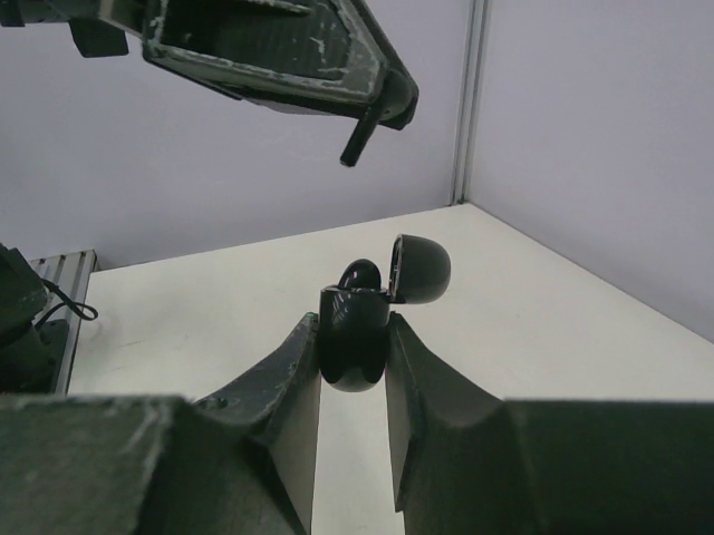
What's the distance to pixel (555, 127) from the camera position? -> About 69.2 centimetres.
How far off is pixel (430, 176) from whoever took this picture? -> About 92.2 centimetres.
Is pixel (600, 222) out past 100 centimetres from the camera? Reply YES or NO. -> NO.
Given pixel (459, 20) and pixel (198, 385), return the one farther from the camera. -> Pixel (459, 20).
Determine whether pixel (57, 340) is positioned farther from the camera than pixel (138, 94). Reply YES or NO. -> NO.
